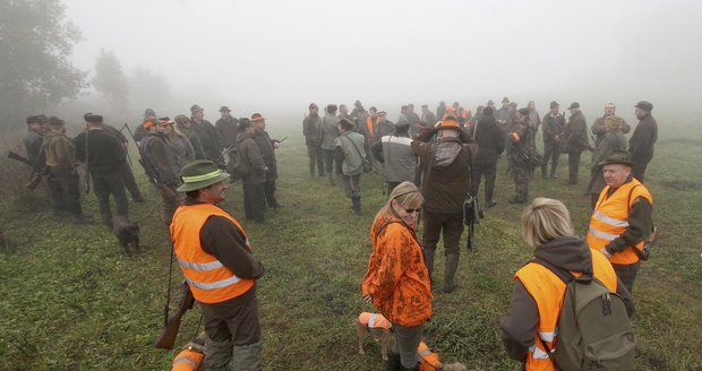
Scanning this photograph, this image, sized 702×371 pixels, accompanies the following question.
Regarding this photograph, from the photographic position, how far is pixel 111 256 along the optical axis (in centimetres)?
705

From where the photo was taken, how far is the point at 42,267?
21.6ft

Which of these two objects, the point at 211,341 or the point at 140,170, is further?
the point at 140,170

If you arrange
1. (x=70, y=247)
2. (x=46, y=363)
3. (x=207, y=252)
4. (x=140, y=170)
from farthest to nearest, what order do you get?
(x=140, y=170) → (x=70, y=247) → (x=46, y=363) → (x=207, y=252)

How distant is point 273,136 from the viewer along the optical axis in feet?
97.3

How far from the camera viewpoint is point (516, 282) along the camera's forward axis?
225 centimetres

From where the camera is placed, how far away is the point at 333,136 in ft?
38.5

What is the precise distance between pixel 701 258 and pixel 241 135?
8932 mm

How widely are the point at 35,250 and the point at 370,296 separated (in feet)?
25.3

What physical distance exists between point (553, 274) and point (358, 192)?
23.1ft

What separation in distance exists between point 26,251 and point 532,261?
9274 mm

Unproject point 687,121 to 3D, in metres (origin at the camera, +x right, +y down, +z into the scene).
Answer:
(23.78, -4.52, 25.91)

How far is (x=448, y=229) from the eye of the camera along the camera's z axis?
5195mm

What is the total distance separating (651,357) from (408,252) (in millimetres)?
3189

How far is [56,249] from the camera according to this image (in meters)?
7.38

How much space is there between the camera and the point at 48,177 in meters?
8.95

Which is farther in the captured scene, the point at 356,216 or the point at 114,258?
the point at 356,216

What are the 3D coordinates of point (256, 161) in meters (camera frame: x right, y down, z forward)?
(-2.08, -0.54, 8.08)

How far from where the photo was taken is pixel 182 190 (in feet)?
9.93

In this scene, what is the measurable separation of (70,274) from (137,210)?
366 cm

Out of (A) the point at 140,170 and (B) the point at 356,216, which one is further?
(A) the point at 140,170

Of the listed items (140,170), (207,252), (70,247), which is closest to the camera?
(207,252)

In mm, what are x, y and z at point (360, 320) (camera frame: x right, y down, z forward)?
(109, 1531, 4152)
